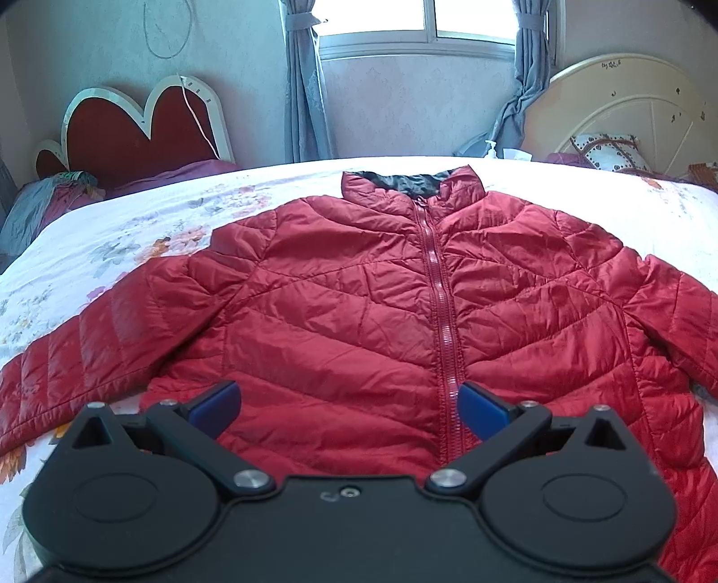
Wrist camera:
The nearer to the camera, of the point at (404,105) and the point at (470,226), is the point at (470,226).
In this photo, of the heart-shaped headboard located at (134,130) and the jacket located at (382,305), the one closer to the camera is the jacket.
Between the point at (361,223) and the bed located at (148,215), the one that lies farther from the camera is the bed located at (148,215).
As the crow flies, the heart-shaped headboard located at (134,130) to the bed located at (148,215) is 116 cm.
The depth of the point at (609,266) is 28 cm.
